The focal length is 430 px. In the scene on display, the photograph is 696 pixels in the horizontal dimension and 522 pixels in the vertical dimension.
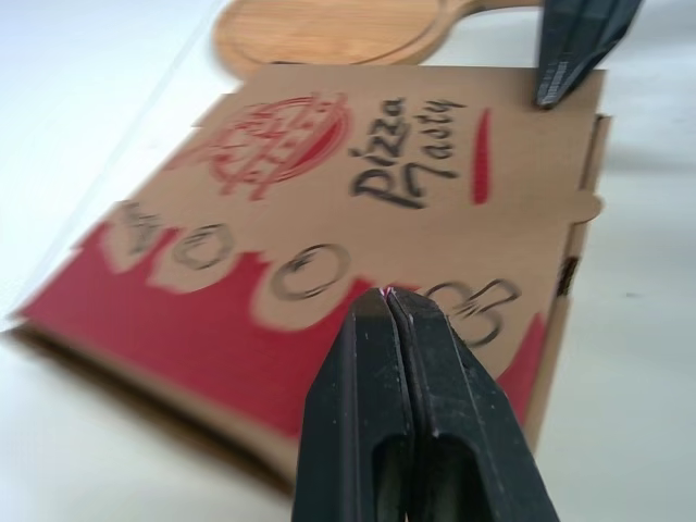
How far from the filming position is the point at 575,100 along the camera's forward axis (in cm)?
16.8

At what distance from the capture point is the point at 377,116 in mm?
172

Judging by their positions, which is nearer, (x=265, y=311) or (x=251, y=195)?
(x=265, y=311)

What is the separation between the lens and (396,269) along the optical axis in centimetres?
12.4

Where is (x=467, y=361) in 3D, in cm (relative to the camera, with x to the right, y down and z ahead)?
(1.8, 1.5, 6.7)

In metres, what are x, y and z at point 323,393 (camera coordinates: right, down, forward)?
(-0.004, 0.020, 0.066)

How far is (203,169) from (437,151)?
0.10 metres

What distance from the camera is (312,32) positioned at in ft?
1.11

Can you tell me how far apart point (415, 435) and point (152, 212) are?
5.68 inches

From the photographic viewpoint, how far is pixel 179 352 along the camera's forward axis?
12.3cm

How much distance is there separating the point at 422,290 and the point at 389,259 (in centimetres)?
1.6

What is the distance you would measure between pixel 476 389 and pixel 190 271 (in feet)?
0.35

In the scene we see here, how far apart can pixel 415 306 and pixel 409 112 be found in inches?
4.41

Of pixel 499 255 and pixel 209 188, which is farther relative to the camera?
pixel 209 188

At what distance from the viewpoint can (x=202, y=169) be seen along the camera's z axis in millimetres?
178

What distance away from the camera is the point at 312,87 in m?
0.20

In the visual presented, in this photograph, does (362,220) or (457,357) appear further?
(362,220)

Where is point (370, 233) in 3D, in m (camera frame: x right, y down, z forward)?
(0.006, -0.009, 0.136)

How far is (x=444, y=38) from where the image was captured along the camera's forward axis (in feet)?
1.08

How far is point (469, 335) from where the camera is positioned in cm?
10.6

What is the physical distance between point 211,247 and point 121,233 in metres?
0.05

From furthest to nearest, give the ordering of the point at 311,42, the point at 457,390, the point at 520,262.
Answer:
the point at 311,42, the point at 520,262, the point at 457,390

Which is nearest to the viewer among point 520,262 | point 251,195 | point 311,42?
point 520,262
